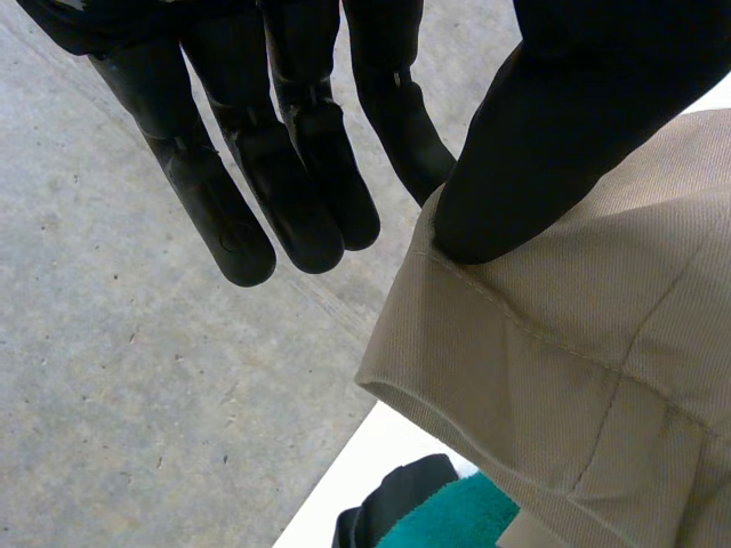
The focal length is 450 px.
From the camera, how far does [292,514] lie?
49.4cm

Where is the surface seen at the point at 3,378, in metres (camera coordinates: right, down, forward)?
(-0.353, 0.098, 0.432)

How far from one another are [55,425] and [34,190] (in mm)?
244

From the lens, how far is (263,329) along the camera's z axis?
1.701 ft

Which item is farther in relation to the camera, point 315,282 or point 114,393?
point 315,282

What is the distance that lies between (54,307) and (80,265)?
49 millimetres

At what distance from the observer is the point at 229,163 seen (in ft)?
1.766

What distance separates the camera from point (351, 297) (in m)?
0.559

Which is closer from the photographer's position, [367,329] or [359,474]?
[359,474]

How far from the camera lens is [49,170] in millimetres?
475

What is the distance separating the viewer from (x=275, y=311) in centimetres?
52.7

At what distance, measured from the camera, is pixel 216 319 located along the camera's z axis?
504 mm

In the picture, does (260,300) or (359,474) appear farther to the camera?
(260,300)

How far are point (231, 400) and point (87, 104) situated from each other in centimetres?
36.8

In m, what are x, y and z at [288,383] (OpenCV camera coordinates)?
(-0.090, 0.121, 0.518)

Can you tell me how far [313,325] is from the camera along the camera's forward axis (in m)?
0.538

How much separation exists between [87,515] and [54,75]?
46.6 centimetres

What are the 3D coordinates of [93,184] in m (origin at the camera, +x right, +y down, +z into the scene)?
(-0.299, -0.102, 0.486)

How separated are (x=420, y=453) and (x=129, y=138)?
0.458 meters

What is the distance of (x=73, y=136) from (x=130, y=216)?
10.6 centimetres

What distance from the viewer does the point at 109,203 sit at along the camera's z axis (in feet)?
1.601
